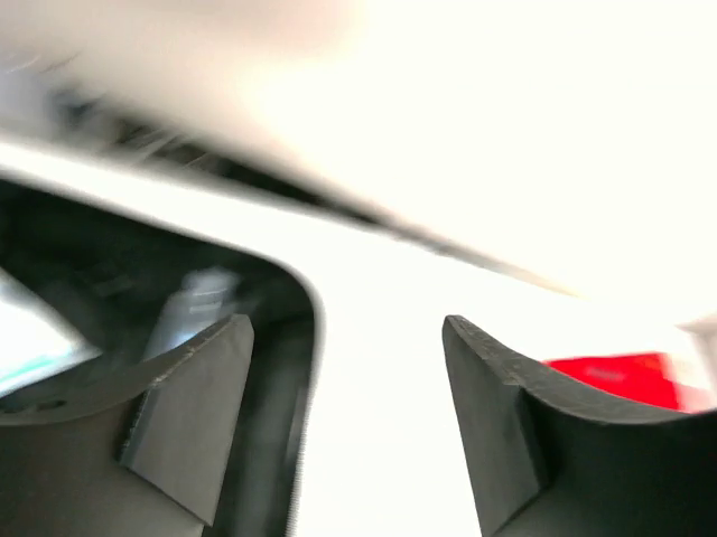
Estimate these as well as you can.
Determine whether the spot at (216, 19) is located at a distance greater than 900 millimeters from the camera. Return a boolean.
False
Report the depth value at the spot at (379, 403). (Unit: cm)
51.2 centimeters
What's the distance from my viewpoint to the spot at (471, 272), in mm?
675 millimeters
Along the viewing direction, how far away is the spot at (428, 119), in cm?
48.9 centimeters
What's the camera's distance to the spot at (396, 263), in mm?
624 millimeters
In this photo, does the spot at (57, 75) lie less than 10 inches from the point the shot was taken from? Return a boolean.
False
